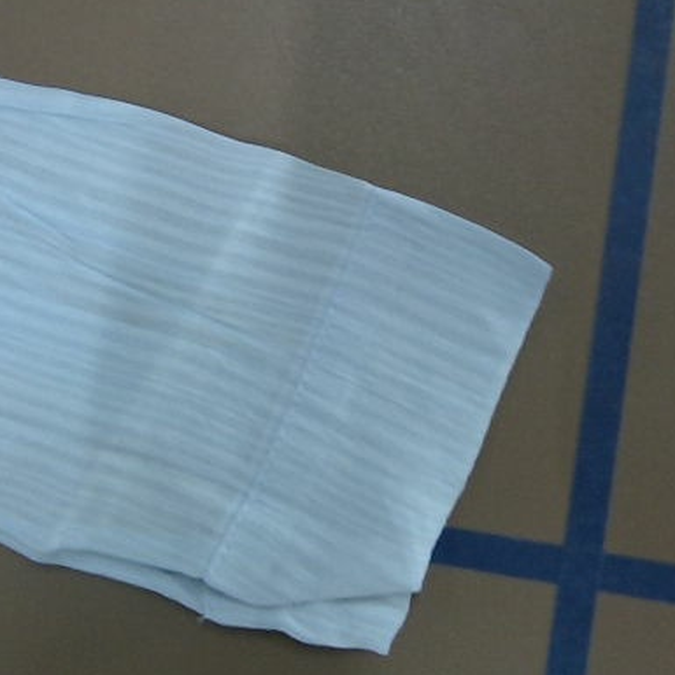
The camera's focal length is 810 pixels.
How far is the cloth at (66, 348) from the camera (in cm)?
21.8
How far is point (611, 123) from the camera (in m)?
0.214
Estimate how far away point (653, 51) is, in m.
0.214
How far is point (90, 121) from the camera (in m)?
0.222
